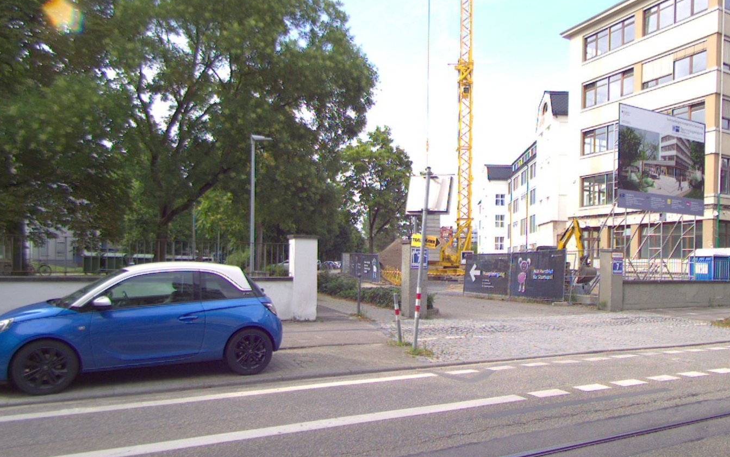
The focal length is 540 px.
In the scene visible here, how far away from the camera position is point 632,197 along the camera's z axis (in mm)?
18283

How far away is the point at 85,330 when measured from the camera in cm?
663

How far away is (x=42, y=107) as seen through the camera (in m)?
15.7

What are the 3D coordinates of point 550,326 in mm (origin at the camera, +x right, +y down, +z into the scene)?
(4570, 2302, 12683)

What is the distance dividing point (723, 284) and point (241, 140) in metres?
18.6

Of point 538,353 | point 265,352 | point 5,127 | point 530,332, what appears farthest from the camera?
point 5,127

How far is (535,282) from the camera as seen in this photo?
20.2m

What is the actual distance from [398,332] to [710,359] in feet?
17.4

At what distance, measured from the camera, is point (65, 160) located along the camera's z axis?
16.2m

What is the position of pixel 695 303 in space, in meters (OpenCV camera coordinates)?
(12.01, 2.58, 18.27)

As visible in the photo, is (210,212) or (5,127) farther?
(210,212)

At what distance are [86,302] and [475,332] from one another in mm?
7212

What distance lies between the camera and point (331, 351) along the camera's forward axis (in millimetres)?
8679

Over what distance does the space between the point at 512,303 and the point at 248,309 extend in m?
12.5

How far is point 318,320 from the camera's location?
1215 centimetres

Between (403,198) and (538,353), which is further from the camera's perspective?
(403,198)

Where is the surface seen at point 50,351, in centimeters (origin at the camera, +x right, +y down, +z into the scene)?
(-371, 142, 668)

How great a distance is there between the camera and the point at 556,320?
1348 cm

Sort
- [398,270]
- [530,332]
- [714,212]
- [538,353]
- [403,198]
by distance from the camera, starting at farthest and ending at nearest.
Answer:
[714,212]
[398,270]
[530,332]
[403,198]
[538,353]

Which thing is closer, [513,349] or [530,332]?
[513,349]

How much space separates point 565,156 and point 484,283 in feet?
87.6

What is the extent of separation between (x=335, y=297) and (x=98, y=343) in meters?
11.0

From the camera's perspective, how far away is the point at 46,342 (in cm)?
648
